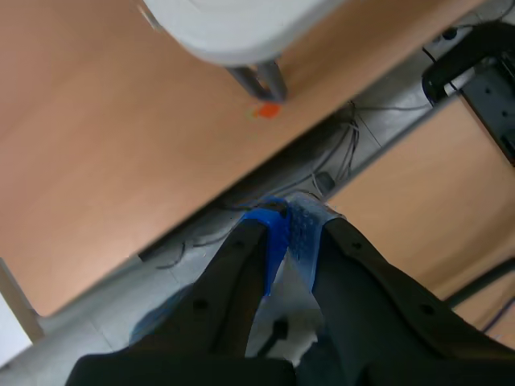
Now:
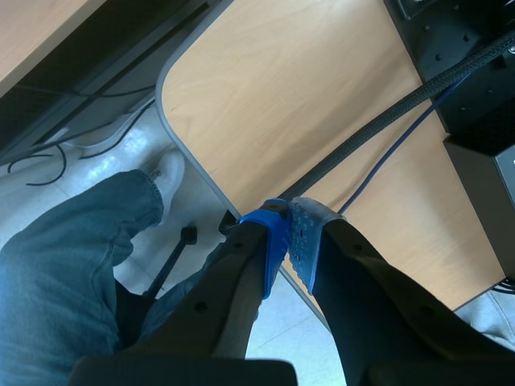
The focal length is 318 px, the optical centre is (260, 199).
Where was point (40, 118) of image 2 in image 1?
[194, 224]
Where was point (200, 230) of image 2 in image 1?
[291, 326]
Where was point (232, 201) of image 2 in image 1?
hidden
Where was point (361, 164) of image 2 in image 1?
[492, 297]
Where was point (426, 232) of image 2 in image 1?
out of view
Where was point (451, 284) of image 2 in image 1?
out of view
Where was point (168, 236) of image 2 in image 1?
[260, 328]
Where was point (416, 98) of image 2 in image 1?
out of view
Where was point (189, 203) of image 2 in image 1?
[284, 297]
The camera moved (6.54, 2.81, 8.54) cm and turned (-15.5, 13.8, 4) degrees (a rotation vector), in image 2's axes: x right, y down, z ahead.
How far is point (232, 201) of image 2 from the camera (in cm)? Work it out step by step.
Match in image 1: hidden, so can't triangulate
Depth ≈ 36.1 cm
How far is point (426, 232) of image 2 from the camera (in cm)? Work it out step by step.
Match in image 1: out of view, so can't triangulate
Depth ≈ 38.4 cm
